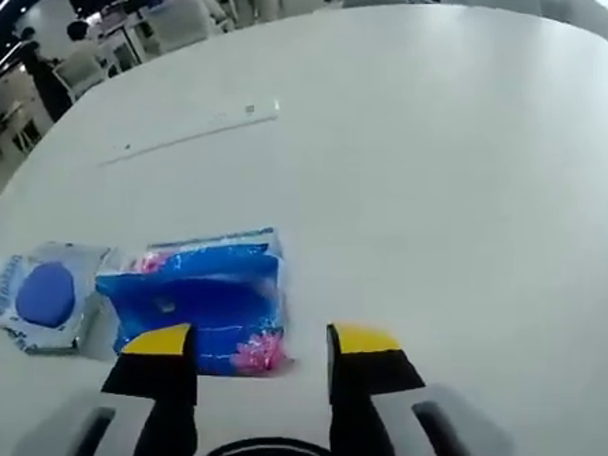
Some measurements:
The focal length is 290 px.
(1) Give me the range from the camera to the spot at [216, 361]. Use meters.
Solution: Close to 0.166 meters.
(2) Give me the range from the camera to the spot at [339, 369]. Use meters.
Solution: Close to 0.088 meters.
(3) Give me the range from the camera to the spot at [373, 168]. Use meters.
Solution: Close to 0.272 meters.
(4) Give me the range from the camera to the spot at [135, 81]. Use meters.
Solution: Close to 0.664 meters.
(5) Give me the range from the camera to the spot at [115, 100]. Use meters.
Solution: Close to 0.600 meters.
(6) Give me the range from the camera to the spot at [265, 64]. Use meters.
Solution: Close to 0.491 meters.
